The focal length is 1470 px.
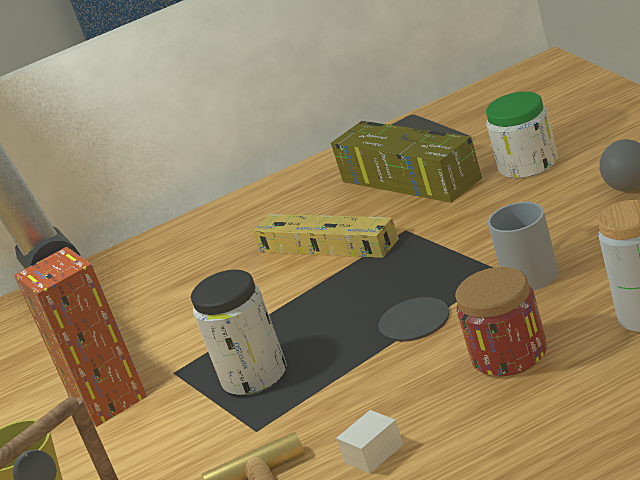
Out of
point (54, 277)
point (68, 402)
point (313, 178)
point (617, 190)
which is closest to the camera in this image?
point (68, 402)

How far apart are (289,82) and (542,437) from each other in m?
0.914

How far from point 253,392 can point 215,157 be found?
2.032 feet

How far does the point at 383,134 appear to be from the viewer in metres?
2.080

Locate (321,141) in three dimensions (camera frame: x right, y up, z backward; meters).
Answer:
(0.002, 0.155, -2.305)

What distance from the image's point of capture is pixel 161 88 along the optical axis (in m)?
2.174

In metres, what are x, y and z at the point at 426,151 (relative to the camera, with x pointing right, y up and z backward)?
(0.145, 0.120, -1.993)

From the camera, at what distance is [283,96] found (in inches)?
88.69

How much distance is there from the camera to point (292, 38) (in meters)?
2.225

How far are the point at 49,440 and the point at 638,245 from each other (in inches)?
26.35

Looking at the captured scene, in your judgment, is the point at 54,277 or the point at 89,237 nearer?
the point at 54,277

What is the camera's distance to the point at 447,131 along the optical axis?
7.107 ft

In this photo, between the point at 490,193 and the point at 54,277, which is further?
the point at 490,193

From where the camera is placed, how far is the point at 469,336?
5.243 feet

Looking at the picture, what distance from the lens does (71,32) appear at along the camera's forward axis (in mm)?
4653

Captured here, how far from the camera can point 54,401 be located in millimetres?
1837

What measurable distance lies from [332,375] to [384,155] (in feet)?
1.426
